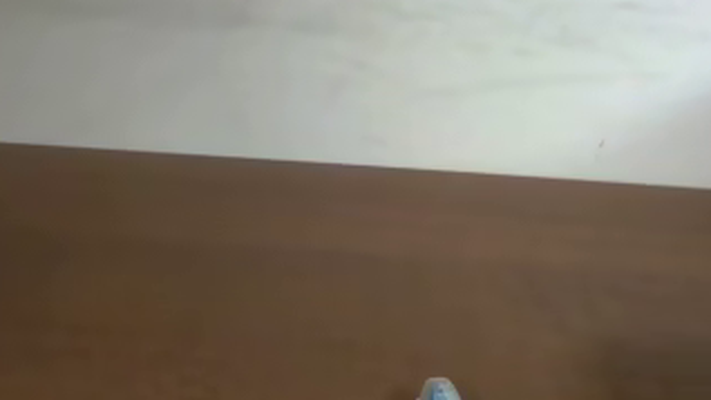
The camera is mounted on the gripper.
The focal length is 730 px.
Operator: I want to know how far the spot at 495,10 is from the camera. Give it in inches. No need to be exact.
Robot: Measured from the camera, the spot at 495,10 is 22 in away.
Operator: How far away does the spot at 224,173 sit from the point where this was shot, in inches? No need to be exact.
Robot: In this image, the depth of the spot at 224,173 is roughly 24 in.
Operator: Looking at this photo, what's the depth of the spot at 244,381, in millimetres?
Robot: In this image, the depth of the spot at 244,381 is roughly 373 mm.
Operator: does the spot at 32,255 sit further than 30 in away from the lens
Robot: Nope
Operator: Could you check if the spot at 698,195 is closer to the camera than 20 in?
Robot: Nope
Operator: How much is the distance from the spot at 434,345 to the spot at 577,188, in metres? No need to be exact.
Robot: The segment joining the spot at 434,345 and the spot at 577,188 has a length of 0.26 m.
